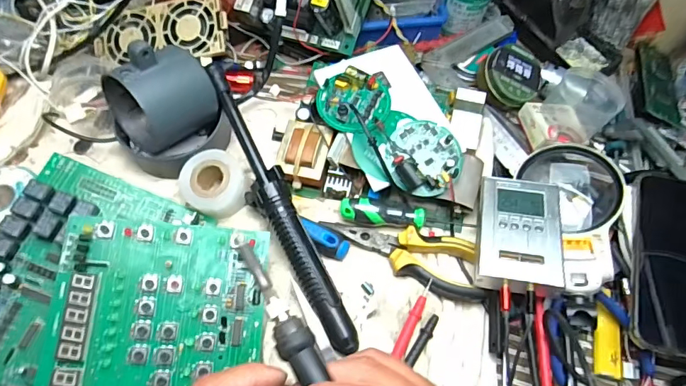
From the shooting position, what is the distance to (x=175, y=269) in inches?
15.08

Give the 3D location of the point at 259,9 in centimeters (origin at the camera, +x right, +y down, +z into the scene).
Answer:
(-8.9, -19.3, 49.5)

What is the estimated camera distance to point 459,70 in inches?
21.01

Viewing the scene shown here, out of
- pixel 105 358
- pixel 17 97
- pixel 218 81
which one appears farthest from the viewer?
pixel 17 97

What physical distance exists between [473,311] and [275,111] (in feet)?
0.936

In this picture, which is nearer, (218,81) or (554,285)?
(554,285)

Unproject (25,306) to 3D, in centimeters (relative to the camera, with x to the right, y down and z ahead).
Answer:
(-26.1, 9.3, 38.4)

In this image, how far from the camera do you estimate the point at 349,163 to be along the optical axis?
44.2 centimetres

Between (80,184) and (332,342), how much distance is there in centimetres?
26.6

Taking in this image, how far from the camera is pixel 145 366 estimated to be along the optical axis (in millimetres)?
360

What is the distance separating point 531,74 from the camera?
51.0cm

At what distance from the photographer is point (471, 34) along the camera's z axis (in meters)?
0.539

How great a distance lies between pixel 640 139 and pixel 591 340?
0.217 metres

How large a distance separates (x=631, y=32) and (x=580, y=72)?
72mm

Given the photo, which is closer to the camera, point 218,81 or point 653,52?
point 218,81

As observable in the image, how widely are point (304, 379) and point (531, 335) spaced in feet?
0.756

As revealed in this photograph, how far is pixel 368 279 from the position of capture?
43.0cm

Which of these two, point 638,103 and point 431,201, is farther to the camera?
point 638,103

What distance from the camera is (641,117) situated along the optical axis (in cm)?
50.7

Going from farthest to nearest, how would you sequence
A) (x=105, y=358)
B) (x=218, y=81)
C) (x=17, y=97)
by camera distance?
(x=17, y=97) → (x=218, y=81) → (x=105, y=358)

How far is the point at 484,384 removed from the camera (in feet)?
1.296

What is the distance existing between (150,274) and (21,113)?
0.850 ft

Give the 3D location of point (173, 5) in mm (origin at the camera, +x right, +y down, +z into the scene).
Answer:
(-179, -197, 493)
